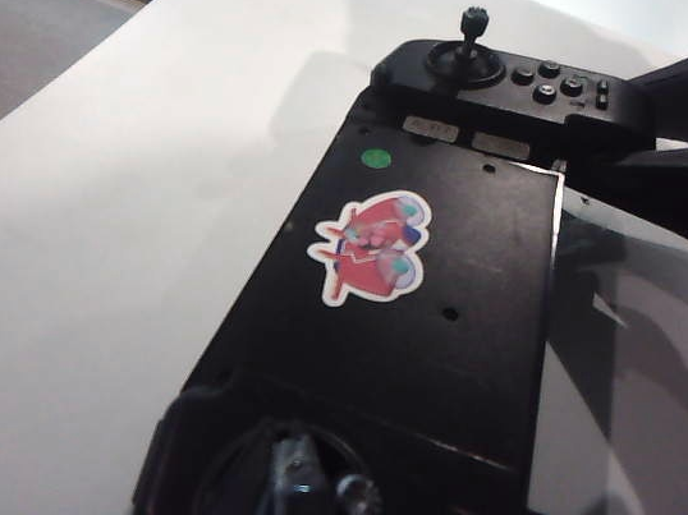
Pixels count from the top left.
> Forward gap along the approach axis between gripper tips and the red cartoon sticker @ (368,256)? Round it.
around 8 cm
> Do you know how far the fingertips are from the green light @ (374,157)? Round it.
around 12 cm
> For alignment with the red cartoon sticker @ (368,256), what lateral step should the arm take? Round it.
right 2 cm
